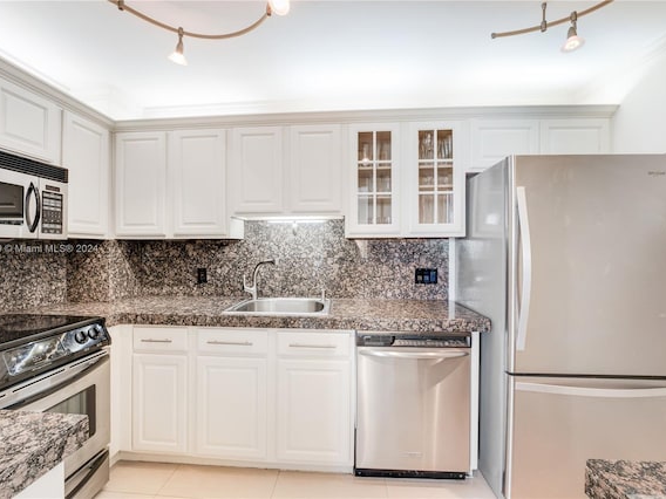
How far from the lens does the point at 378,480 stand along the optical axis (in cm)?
197

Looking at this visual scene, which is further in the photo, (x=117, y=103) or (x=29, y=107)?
(x=117, y=103)

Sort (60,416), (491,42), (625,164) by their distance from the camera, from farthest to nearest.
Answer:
(491,42) → (625,164) → (60,416)

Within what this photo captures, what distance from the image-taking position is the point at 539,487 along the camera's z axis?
1734 mm

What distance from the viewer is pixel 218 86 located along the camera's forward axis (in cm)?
247

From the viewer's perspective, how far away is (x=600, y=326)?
5.57 ft

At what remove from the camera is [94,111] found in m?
2.19

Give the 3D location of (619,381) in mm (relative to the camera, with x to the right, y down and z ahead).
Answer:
(1410, 650, 1698)

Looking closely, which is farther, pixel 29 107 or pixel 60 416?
pixel 29 107

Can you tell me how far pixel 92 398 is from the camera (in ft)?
5.74

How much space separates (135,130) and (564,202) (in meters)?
2.76

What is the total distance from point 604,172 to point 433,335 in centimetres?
119

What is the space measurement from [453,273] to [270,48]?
1988 millimetres

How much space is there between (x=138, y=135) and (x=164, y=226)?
691mm

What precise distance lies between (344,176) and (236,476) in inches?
78.8

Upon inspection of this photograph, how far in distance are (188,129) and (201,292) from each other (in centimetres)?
125

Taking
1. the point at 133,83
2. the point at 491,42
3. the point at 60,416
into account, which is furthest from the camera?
the point at 133,83

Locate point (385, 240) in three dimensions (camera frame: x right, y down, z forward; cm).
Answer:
(40, -7, 262)

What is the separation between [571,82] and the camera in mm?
2489

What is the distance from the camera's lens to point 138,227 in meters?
2.43

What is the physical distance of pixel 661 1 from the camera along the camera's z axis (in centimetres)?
168

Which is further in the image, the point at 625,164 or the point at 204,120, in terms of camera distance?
the point at 204,120

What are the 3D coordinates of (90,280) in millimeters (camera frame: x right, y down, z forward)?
(-1782, 228, 2418)
